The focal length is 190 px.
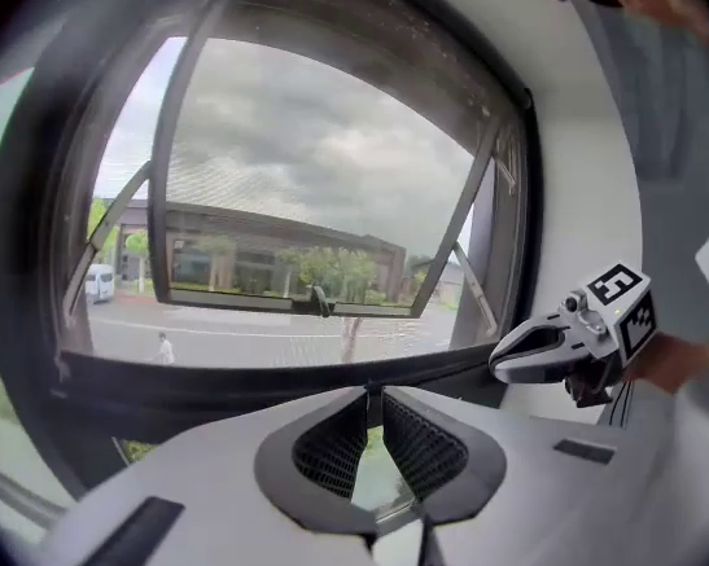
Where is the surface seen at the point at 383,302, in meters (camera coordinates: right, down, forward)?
(0.092, 0.063, 0.624)

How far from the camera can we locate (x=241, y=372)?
192 mm

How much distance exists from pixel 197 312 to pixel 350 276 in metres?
0.41

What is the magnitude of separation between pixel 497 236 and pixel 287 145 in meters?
0.58

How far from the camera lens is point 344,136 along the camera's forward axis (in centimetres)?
39.8

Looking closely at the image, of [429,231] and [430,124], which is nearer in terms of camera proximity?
[430,124]

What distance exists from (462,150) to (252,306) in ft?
2.46

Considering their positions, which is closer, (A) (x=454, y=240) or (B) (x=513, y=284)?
(B) (x=513, y=284)

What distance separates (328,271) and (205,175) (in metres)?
0.36

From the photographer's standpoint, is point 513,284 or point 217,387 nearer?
point 217,387

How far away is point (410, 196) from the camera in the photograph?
51.8 cm

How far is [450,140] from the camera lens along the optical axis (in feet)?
1.53

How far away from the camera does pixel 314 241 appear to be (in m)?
0.48

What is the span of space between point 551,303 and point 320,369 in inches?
20.85

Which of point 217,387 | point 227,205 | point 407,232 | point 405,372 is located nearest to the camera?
point 217,387

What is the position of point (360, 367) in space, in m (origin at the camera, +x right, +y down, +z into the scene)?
(0.008, 0.114, 0.250)

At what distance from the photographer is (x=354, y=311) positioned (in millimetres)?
590

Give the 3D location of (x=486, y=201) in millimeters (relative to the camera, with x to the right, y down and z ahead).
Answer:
(414, -267, 521)

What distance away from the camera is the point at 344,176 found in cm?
44.5

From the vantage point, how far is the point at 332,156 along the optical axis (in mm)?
413

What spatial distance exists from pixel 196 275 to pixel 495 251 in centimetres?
77.1

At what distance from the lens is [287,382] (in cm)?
20.8

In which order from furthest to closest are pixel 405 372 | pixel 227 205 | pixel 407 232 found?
1. pixel 407 232
2. pixel 227 205
3. pixel 405 372
